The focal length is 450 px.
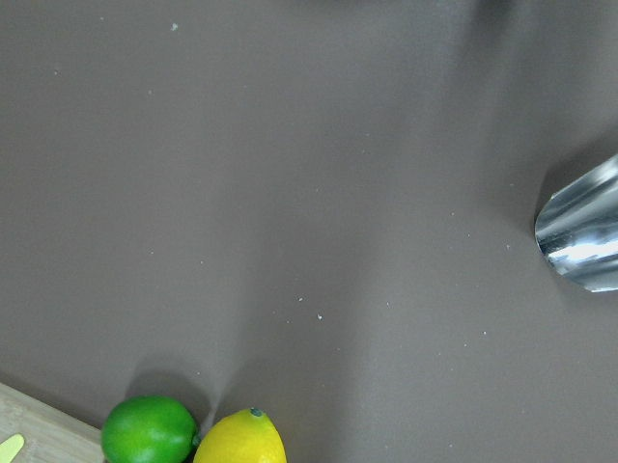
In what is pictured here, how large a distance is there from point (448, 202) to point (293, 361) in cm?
16.4

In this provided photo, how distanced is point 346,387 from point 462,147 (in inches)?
7.61

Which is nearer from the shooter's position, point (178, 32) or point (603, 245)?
point (603, 245)

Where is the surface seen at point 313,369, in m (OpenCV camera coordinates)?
(0.002, 0.105, 0.336)

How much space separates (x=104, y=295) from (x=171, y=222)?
0.273 feet

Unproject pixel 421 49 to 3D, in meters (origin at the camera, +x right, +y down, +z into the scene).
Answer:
(0.078, -0.126, 0.313)

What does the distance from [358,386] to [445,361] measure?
66 millimetres

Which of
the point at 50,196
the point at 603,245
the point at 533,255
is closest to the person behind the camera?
the point at 603,245

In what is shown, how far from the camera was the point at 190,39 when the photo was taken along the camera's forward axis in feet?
1.112

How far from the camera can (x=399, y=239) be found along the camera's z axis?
32.1 cm

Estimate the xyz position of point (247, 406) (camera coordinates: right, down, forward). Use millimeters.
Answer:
(-48, 137, 345)

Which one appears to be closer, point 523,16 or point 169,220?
point 523,16

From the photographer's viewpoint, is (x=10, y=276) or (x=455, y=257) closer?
(x=455, y=257)

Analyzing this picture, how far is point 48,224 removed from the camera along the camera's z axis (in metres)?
0.365

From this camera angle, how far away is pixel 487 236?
12.25 inches

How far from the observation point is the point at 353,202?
325 mm

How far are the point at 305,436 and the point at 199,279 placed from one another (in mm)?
145

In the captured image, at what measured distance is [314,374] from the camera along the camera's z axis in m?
0.336

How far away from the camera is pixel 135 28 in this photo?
0.346 meters

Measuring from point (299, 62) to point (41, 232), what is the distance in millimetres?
251

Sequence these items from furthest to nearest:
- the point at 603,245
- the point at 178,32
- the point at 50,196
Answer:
the point at 50,196 → the point at 178,32 → the point at 603,245

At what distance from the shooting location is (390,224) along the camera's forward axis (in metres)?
0.321

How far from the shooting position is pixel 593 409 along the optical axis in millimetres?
305
